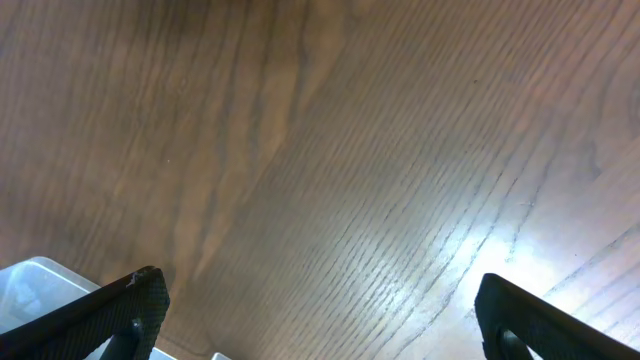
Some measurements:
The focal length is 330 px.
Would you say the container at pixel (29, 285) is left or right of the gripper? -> Left.
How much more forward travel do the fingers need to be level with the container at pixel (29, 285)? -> 12.9 centimeters.
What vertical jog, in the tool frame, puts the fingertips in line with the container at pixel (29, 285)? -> Down by 11.8 centimeters.
